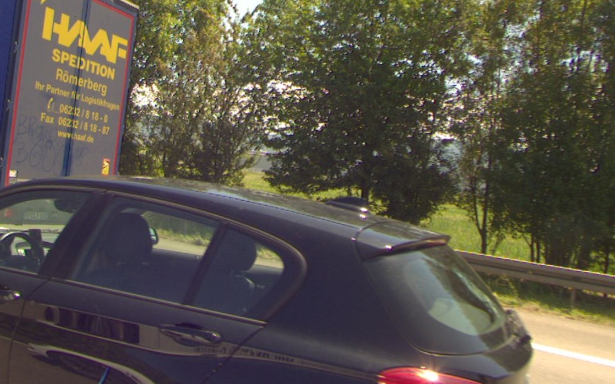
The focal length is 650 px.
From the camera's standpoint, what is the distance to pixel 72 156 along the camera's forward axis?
26.4 feet

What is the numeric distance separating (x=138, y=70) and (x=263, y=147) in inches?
423

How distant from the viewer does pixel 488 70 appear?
52.7 ft

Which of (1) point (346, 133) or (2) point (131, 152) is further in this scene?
(1) point (346, 133)

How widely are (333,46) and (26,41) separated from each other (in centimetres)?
1352

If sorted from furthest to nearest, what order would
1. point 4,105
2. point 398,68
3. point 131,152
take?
point 398,68
point 131,152
point 4,105

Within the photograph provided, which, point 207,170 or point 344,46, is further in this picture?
point 207,170

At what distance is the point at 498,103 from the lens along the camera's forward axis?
647 inches

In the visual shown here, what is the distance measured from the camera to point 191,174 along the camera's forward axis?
806 inches

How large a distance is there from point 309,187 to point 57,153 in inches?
451

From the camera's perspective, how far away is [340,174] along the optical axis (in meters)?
18.4

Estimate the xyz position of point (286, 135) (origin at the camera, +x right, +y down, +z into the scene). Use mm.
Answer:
(-678, -1636, 19667)

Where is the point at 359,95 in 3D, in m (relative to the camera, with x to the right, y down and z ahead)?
(1.32, -2.46, 17.65)

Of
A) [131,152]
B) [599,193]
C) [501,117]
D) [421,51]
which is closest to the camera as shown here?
[131,152]

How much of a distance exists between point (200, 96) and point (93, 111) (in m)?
12.3

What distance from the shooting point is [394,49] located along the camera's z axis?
60.2 feet

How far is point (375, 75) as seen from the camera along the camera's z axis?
17.9 meters

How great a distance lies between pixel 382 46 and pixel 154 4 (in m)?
9.84

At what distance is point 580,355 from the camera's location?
8.58 meters

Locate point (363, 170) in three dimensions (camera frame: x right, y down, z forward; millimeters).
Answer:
(1417, -563, 17844)

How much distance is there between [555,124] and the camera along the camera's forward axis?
51.0 ft

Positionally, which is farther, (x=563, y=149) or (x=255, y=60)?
(x=255, y=60)

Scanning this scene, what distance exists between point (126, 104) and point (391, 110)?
10.4m
